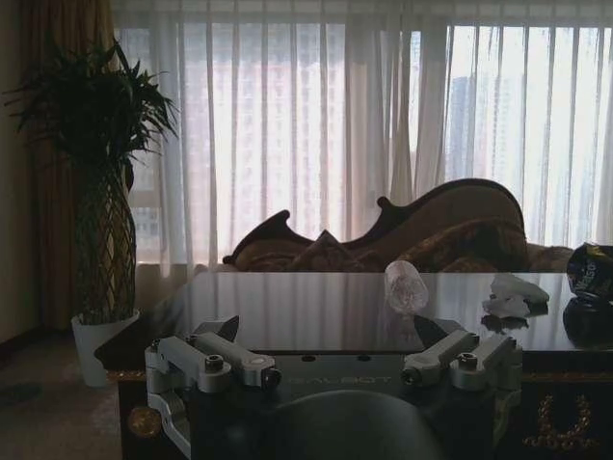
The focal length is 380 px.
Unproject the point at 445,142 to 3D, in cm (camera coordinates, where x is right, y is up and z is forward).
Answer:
(101.0, 63.7, 275.6)

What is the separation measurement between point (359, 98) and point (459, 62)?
2.495 feet

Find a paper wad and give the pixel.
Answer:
(511, 295)

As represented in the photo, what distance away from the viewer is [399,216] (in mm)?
2164

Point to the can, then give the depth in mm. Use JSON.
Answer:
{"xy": [591, 272], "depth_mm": 681}

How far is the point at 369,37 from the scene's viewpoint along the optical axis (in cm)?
266.2

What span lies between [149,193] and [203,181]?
417 millimetres

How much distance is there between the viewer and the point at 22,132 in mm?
2448

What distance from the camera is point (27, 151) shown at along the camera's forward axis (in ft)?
8.29

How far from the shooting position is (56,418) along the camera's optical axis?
1.69 meters

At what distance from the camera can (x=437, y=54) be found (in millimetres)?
2711

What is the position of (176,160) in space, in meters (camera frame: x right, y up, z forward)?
(-0.925, 0.497, 2.721)

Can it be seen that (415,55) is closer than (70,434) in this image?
No

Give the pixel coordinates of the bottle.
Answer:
(405, 286)

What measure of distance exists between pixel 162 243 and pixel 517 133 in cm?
270.6

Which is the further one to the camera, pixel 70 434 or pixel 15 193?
pixel 15 193

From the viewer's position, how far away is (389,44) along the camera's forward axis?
8.746 ft

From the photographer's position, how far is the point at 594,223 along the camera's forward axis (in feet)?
9.31

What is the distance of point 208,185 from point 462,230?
5.652ft

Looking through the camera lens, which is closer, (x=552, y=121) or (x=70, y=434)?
(x=70, y=434)
